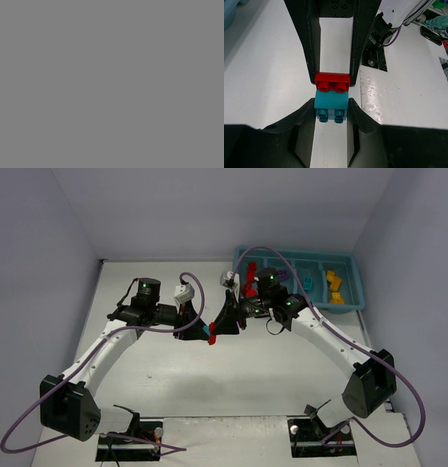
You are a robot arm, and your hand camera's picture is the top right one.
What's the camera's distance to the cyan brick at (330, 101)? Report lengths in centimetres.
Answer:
12.7 cm
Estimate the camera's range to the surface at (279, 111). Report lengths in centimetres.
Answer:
34.6 cm
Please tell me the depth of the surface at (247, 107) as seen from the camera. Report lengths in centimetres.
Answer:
32.5 cm
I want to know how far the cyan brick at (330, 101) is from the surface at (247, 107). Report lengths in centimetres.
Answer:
28.8 cm
